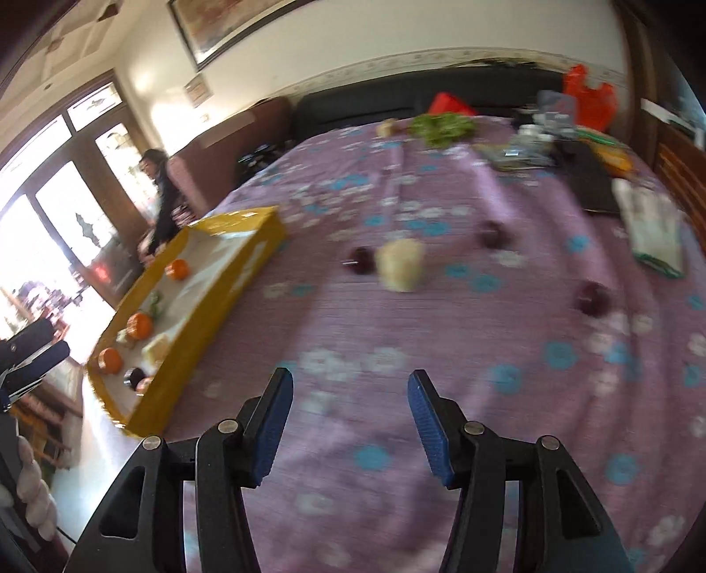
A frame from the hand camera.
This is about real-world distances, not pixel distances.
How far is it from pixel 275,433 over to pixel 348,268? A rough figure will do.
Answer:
Roughly 194 mm.
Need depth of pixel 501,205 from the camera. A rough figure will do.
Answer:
Roughly 244 mm.
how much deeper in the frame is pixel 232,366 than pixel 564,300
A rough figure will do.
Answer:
Roughly 60 mm.
